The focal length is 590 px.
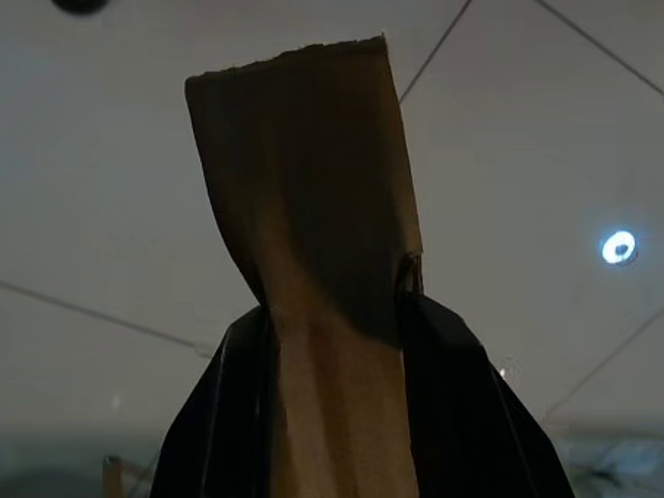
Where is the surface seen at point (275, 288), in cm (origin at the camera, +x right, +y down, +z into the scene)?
(-1.0, 0.7, 10.7)

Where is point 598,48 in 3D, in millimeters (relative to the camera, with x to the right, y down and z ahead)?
(306, -231, 694)

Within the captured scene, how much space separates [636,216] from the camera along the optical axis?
0.854 metres

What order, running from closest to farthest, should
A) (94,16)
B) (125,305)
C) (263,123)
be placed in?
(263,123) < (94,16) < (125,305)

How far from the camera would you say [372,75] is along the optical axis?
0.351 feet

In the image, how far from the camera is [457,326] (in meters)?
0.096

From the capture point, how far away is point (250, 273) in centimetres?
10.8

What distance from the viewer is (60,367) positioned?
0.841m

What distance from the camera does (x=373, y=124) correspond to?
107 mm

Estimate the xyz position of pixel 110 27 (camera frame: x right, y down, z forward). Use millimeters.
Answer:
(-219, -221, 566)

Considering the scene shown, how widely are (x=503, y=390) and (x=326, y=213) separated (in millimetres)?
41

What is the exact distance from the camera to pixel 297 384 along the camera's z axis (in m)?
0.110

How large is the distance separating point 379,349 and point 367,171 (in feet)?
0.109

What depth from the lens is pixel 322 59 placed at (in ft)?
0.348

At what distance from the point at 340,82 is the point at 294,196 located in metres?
0.022

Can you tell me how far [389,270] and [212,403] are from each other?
0.140ft

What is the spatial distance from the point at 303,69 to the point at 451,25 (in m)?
0.584

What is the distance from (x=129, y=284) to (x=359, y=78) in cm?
73.3

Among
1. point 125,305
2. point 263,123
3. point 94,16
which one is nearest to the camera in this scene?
point 263,123

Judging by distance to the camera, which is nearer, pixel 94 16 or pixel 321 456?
pixel 321 456

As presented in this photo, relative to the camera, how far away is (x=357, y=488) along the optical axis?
116 millimetres

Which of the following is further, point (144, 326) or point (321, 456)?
point (144, 326)

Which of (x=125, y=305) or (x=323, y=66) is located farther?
(x=125, y=305)
